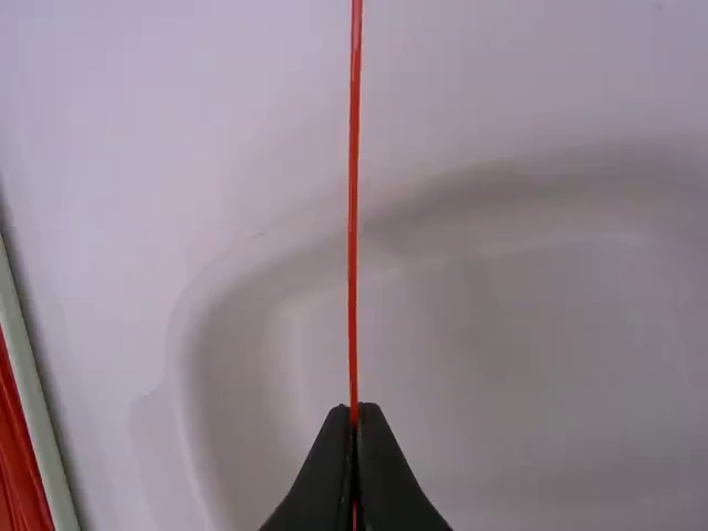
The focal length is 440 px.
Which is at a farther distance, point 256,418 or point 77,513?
point 77,513

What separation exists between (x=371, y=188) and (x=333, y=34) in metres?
0.06

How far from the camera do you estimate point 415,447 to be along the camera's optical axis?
169 millimetres

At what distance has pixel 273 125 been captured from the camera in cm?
17.8

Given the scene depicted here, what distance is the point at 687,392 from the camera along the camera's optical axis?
0.14 meters

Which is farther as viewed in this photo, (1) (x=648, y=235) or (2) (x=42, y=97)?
(2) (x=42, y=97)

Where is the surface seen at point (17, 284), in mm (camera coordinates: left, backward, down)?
(184, -233, 8)

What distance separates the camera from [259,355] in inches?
7.20

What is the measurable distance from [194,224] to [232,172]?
1.20 inches

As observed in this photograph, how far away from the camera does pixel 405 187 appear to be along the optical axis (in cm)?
16.2

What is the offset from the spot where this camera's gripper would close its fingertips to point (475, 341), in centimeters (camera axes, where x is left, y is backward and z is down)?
(-4.3, -6.3, -0.9)

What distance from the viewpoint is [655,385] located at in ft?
0.46

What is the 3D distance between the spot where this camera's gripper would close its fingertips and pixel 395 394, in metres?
0.08

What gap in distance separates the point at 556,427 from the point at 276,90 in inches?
6.57

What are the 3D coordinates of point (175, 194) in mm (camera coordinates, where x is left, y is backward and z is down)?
(82, -196, -35)

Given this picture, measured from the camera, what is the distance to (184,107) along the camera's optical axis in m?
0.19

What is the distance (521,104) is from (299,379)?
0.14 metres

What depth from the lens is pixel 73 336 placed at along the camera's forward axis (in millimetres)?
224

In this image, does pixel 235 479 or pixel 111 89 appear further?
pixel 111 89

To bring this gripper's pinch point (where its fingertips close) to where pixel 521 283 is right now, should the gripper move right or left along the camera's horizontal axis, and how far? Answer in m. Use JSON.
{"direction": "right", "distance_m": 0.057}

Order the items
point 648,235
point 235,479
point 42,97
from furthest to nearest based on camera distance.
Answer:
point 42,97 → point 235,479 → point 648,235

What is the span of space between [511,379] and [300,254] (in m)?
0.09

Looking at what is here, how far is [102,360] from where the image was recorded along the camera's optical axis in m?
0.22

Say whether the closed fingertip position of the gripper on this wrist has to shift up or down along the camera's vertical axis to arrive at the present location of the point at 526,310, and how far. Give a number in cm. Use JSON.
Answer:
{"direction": "up", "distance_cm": 2.1}

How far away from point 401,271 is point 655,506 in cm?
11.5

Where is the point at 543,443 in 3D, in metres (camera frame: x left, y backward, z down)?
(-0.067, -0.153, 0.061)

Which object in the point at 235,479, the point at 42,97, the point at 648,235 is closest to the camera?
the point at 648,235
